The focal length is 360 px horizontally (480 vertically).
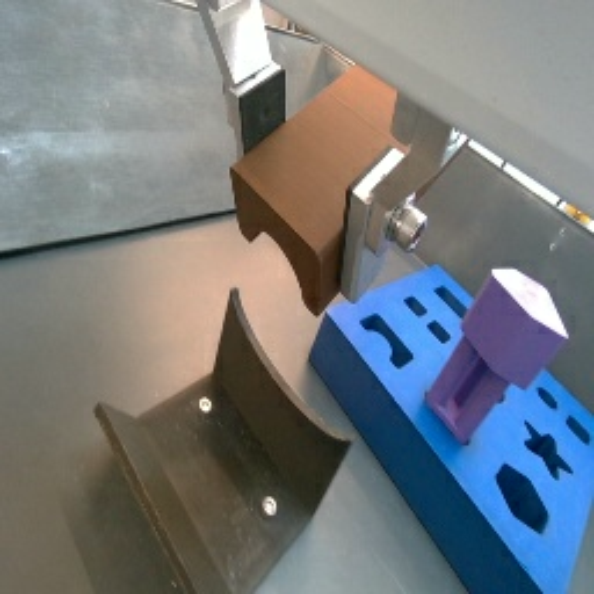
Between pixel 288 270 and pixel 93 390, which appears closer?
pixel 93 390

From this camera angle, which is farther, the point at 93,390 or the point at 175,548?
the point at 93,390

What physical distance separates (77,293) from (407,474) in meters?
0.309

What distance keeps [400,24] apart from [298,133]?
7.5 centimetres

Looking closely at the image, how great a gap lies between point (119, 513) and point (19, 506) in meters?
0.054

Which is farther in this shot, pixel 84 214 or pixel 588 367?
pixel 588 367

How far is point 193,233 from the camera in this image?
17.04 inches

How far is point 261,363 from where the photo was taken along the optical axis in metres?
0.263

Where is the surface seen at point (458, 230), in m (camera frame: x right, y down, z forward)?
(0.269, -0.079, 0.577)

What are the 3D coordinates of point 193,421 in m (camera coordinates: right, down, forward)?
(-0.073, 0.071, 0.275)

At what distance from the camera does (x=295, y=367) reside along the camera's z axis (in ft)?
1.171

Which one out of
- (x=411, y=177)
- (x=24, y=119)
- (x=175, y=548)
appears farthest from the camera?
(x=24, y=119)

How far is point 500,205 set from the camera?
0.541 m

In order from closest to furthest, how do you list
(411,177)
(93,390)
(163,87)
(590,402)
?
(411,177)
(93,390)
(163,87)
(590,402)

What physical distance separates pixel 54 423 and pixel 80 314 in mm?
83

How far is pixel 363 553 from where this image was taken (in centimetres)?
26.5

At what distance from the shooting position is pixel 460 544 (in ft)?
0.899

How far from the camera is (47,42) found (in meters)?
0.349

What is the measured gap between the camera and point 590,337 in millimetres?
479

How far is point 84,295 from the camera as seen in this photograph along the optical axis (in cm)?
32.0

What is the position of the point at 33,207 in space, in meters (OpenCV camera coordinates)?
(-0.234, -0.061, 0.328)

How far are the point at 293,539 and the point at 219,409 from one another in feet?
0.302

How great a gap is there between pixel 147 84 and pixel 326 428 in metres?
0.361
